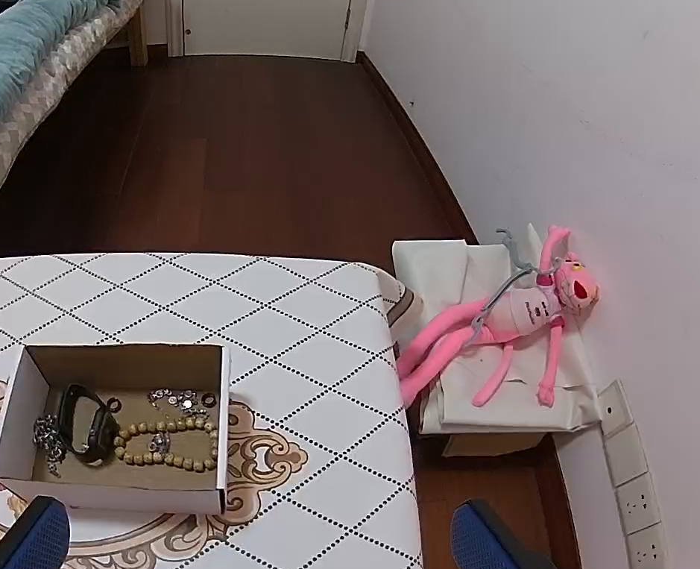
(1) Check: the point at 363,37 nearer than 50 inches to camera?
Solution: nope
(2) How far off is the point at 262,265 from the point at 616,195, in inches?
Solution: about 24.9 inches
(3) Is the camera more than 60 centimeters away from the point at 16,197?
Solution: yep
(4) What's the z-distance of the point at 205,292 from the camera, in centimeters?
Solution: about 46.5 centimeters
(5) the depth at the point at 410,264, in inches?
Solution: about 36.4 inches
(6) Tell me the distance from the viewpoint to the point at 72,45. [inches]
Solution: about 37.1 inches
